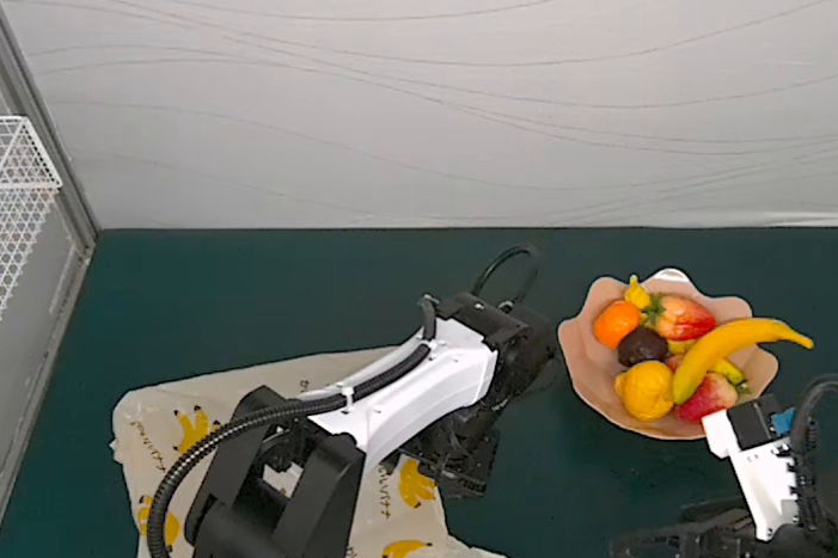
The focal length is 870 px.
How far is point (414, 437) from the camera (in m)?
0.630
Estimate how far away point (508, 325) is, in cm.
72.4
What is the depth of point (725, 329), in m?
1.032
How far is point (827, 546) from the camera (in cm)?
56.7
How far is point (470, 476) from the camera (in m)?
0.850
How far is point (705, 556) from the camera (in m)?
0.580
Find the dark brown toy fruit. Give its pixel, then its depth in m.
(644, 344), 1.055 m
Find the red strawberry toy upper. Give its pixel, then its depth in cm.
(680, 318), 104.1 cm
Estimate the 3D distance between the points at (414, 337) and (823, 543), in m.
0.323
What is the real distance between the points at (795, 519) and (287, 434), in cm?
36.1
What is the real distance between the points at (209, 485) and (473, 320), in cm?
24.9
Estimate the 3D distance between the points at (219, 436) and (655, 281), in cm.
71.8
